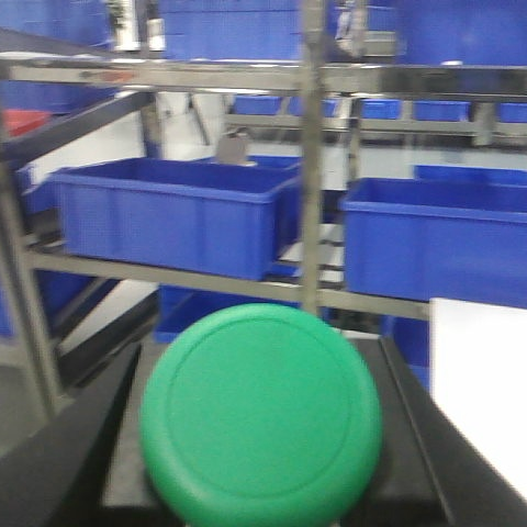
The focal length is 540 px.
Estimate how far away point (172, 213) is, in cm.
103.3
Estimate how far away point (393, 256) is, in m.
0.94
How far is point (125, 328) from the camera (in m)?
1.69
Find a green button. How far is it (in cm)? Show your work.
Location: (262, 412)
Edges: (141, 415), (382, 415)
Size in pixels = 382 - 141 = 241 px
True size ≈ 3.6 cm
Depth = focal length · true size / size in pixels = 540 · 3.6 / 241 = 8.1 cm
